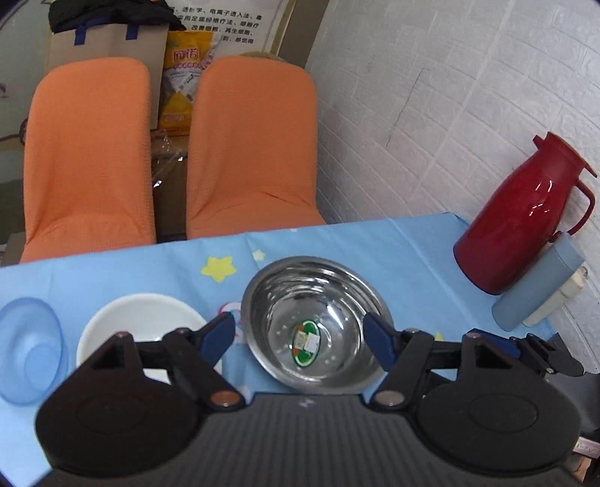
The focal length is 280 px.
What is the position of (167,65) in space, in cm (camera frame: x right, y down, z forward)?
(-48.6, -62.6, 70.6)

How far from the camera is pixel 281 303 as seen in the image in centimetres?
25.1

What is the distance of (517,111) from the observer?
0.387m

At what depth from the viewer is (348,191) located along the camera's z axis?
0.884 meters

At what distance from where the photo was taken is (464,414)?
48mm

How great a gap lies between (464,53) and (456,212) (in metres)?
0.382

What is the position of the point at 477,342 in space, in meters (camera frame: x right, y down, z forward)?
(0.060, 0.034, 0.084)

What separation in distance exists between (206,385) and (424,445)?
0.054 metres

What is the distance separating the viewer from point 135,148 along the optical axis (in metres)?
0.495

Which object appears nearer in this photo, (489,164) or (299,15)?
(489,164)

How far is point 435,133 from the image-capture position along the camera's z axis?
0.575 metres

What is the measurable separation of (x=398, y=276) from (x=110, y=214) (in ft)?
2.130

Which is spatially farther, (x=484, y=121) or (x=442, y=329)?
(x=484, y=121)

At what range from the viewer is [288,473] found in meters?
0.038

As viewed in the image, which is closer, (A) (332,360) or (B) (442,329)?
(A) (332,360)

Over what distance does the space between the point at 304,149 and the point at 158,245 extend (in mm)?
572

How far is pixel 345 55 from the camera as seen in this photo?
0.783m
